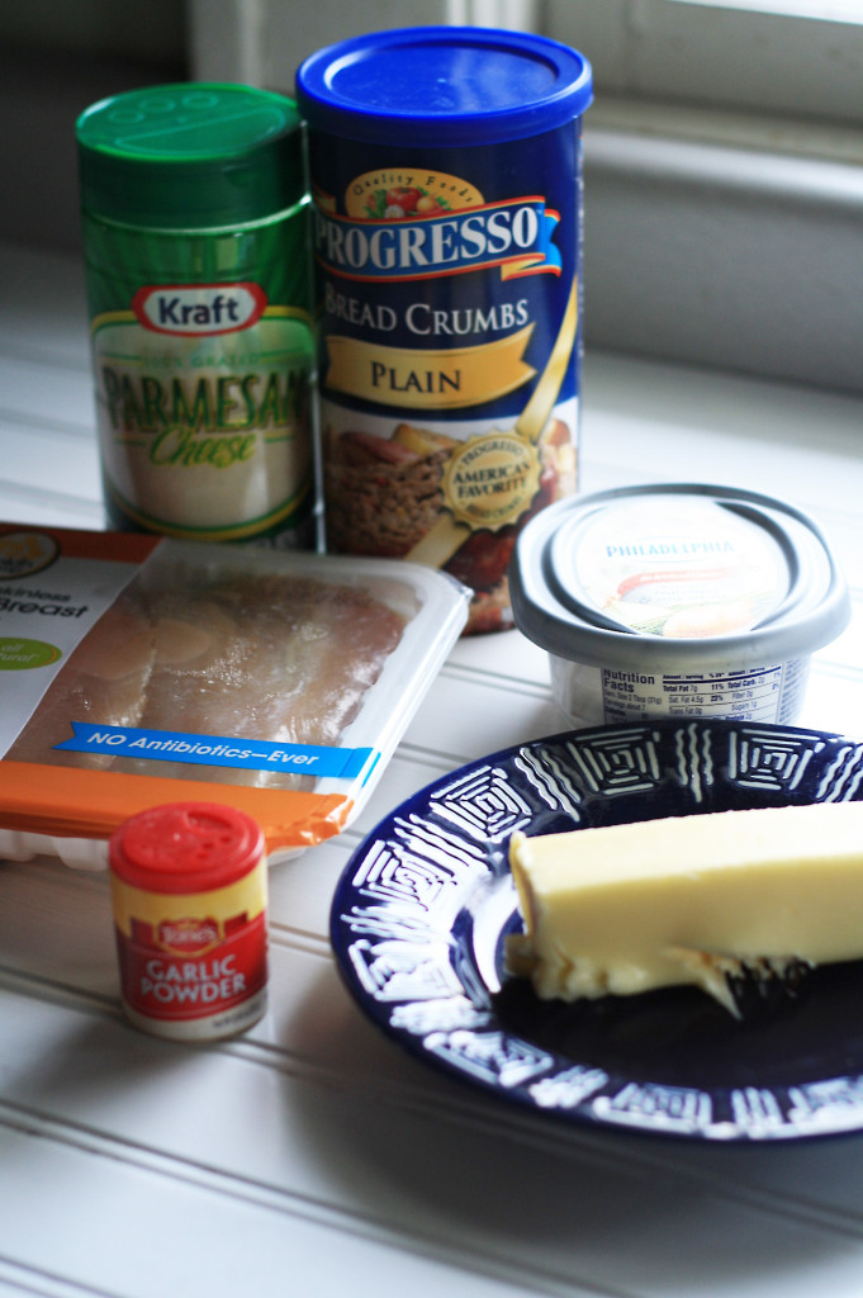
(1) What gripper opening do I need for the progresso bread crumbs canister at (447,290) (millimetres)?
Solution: approx. 81 mm
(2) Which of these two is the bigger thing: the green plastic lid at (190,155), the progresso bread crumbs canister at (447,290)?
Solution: the progresso bread crumbs canister
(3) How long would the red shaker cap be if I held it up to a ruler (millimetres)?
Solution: approx. 40 mm
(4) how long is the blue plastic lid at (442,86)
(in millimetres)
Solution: approx. 93 mm
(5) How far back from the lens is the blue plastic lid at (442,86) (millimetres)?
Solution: approx. 731 mm
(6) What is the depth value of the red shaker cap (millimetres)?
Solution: approx. 590 mm
